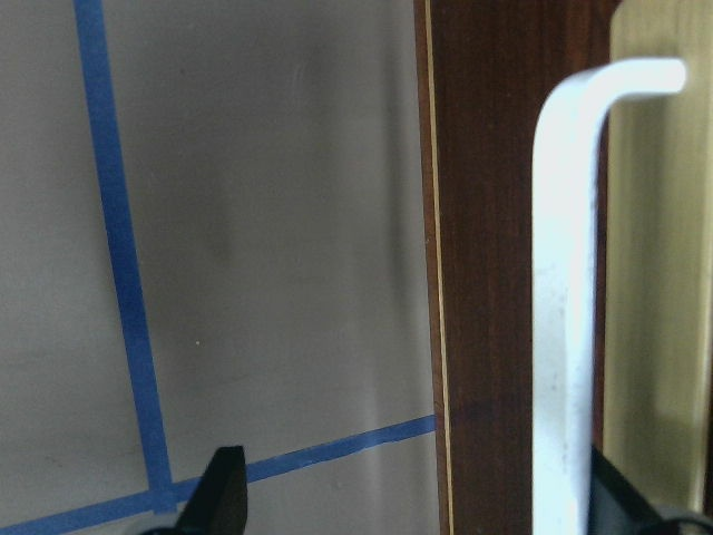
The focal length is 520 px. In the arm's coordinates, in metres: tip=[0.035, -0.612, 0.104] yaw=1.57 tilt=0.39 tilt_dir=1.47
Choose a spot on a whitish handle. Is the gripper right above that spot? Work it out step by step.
Whitish handle: pixel (573, 114)
Spot straight below the gripper: (301, 354)
Offset right in the picture ≈ 0.025 m
Offset up in the picture ≈ 0.099 m
Picture right, in the arm's axes = (cos(yaw), sin(yaw)) = (cos(1.57), sin(1.57)) = (0.001, 1.000)
Picture up, in the arm's axes = (-sin(yaw), cos(yaw)) = (-1.000, 0.001)
Move = offset right * picture right + offset up * picture up = 0.025 * (0.001, 1.000) + 0.099 * (-1.000, 0.001) = (-0.099, 0.025) m
Target = tip + move = (0.035, -0.612) + (-0.099, 0.025) = (-0.064, -0.587) m
Distance to move = sqrt((-0.099)^2 + 0.025^2) = 0.102 m
Lined up (within 0.02 m)? 0.102 >= 0.02, so no
